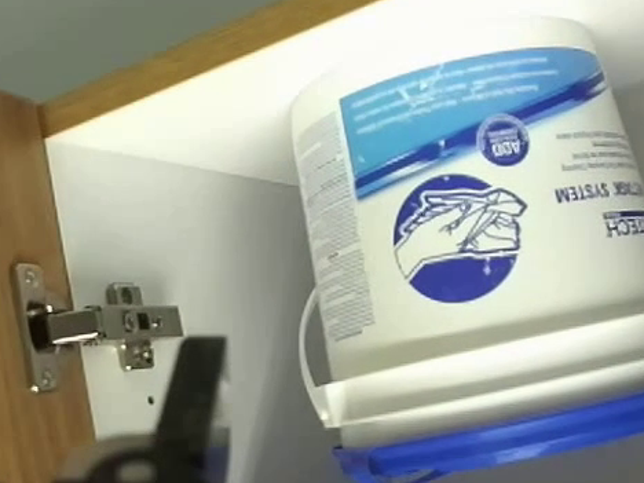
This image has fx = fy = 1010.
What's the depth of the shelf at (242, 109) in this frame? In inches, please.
around 20.1 in
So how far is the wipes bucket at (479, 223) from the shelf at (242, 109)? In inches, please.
around 5.6 in
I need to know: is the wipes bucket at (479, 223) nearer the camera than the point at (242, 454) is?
yes
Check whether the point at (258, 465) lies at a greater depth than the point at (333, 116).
yes
